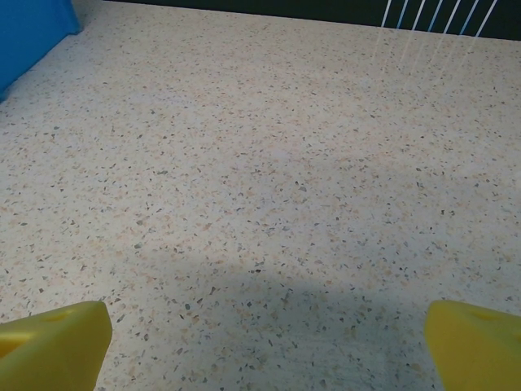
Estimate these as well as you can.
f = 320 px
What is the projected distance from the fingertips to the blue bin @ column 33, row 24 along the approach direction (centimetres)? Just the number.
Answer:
28.8
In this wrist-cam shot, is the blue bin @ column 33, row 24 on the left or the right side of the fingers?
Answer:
left
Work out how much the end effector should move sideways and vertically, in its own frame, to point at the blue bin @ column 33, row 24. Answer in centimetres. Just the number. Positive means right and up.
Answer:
(-22.9, 8.8)
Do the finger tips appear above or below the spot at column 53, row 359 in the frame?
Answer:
above
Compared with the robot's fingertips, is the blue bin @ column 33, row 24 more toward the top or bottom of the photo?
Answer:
top
